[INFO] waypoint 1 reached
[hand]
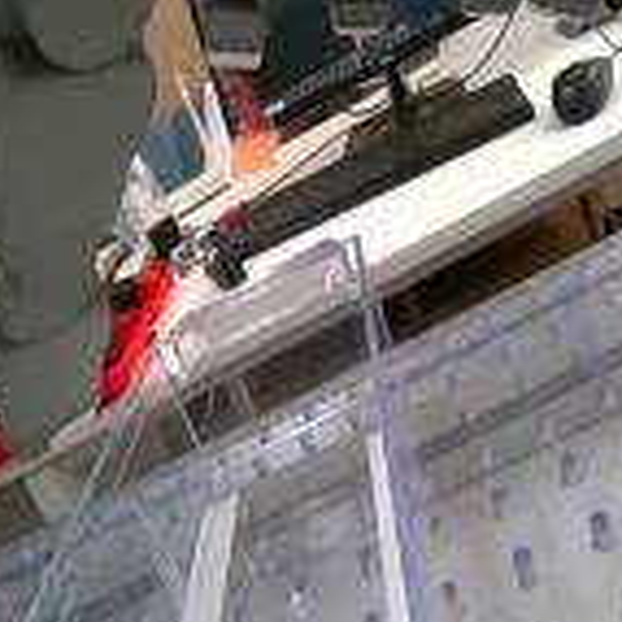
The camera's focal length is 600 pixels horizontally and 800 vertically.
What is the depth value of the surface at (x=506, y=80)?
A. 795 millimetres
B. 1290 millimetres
A
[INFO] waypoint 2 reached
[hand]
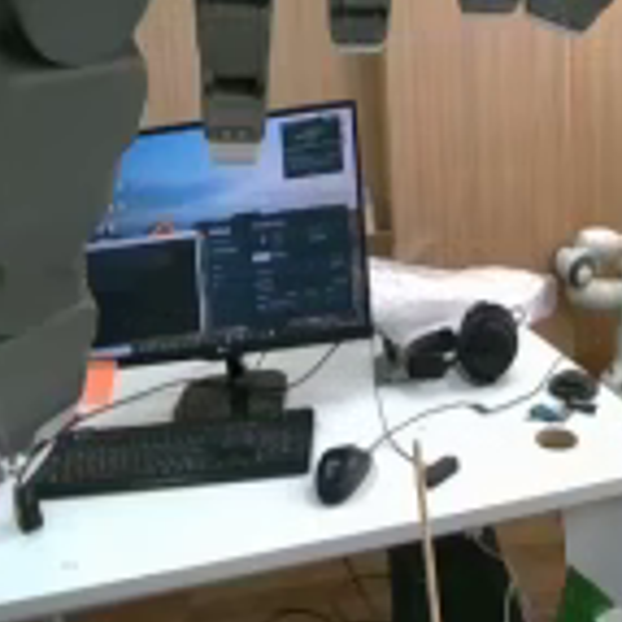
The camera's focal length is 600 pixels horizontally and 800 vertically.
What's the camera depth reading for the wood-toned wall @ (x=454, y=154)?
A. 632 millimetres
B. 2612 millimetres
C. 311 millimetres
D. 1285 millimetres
B
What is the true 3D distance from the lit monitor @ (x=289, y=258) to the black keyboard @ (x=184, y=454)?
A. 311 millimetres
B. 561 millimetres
A
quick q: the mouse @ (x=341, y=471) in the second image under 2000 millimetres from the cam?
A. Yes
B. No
A
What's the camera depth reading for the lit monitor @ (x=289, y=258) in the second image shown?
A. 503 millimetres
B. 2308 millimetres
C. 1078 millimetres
C
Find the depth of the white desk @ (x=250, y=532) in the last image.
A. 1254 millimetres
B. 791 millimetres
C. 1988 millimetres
B
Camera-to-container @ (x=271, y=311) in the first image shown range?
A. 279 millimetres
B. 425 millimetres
A
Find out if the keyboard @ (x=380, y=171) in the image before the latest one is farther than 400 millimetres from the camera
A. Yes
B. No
A
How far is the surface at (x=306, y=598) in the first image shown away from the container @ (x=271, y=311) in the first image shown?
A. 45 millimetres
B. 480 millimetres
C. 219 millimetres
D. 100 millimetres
D
